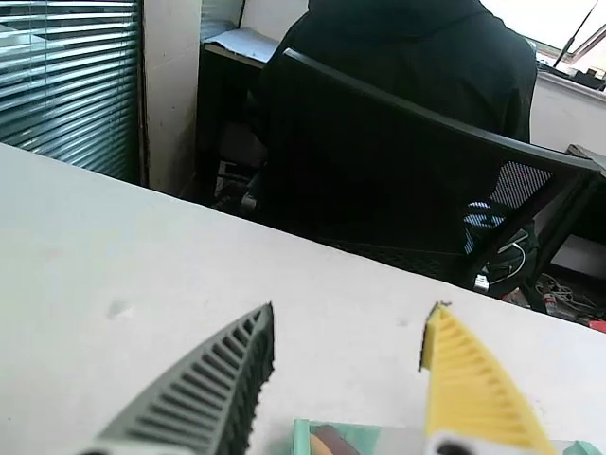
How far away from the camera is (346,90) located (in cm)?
61.5

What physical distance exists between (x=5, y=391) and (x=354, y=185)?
55.8 cm

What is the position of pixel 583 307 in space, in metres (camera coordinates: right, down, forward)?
(1.255, 0.360, 1.923)

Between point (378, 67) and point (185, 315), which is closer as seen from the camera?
point (185, 315)

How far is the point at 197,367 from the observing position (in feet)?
0.321

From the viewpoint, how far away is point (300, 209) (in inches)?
31.77

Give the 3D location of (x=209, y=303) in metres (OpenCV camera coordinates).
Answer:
(-0.087, 0.071, 0.395)

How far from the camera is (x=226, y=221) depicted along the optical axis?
519 millimetres

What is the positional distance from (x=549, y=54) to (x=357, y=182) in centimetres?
203.5

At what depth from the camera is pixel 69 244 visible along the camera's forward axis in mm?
416

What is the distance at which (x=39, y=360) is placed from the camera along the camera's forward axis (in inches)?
11.86

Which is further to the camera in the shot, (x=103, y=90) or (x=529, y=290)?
(x=529, y=290)

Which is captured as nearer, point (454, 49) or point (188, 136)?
point (454, 49)

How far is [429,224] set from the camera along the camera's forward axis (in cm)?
72.7

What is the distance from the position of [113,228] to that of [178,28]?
994mm

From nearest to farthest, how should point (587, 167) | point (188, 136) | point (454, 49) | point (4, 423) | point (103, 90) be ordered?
point (4, 423) < point (587, 167) < point (454, 49) < point (103, 90) < point (188, 136)

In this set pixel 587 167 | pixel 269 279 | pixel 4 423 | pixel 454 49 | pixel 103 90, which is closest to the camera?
pixel 4 423

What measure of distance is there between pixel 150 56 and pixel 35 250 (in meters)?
0.890

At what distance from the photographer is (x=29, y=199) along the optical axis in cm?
46.0

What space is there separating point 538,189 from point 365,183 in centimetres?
25.7

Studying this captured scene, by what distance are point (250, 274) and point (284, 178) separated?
1.215 ft

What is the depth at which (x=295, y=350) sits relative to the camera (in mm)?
374

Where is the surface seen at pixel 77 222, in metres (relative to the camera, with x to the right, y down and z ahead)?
(-0.237, -0.005, 0.448)
